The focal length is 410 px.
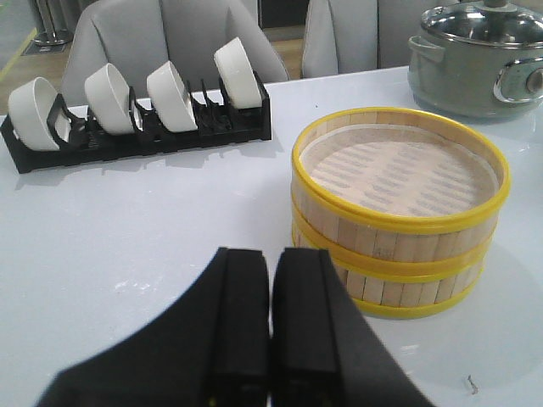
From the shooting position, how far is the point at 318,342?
0.253ft

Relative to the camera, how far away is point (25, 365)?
393 millimetres

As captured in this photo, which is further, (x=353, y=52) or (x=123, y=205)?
(x=353, y=52)

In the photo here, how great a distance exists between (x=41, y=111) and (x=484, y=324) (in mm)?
636

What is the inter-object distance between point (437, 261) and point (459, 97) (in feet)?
1.451

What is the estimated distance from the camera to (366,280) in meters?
0.404

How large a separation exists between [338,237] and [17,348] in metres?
0.331

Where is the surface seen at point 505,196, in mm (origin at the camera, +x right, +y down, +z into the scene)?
(212, 11, 381)

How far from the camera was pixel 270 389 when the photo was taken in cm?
7.6

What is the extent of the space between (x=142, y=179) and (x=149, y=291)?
0.725 ft

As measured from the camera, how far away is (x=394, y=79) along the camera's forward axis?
903 millimetres

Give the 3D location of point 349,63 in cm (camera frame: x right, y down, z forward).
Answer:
(19.8, -31.3, 107.4)

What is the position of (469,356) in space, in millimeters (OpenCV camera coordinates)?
(183, 159, 389)

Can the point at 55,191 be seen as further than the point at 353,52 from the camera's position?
No

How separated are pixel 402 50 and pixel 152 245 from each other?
2.828 ft

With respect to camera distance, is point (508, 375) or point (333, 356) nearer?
point (333, 356)

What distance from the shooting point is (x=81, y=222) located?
553 mm

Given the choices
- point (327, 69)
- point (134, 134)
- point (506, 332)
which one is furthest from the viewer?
point (327, 69)

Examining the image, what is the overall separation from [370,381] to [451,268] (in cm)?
36.3

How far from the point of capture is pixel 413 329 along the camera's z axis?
16.29 inches

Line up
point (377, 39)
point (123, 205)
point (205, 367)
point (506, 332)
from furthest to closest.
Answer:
point (377, 39) > point (123, 205) > point (506, 332) > point (205, 367)

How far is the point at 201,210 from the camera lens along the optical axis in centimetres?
56.9

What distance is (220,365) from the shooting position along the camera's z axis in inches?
2.82
